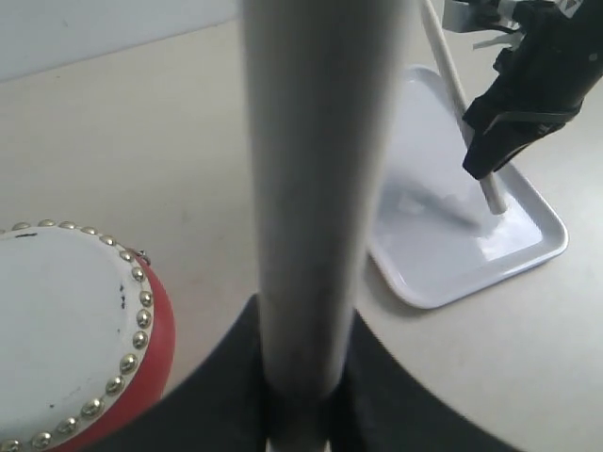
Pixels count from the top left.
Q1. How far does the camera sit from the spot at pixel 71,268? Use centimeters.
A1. Roughly 25.3 centimeters.

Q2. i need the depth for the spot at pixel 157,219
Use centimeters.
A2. Roughly 40.3 centimeters.

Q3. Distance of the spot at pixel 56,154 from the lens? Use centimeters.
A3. Roughly 42.5 centimeters.

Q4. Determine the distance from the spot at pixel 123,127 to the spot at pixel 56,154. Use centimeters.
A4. Roughly 6.5 centimeters.

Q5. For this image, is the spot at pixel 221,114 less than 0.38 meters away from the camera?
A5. No.

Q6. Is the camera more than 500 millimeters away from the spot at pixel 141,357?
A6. No.

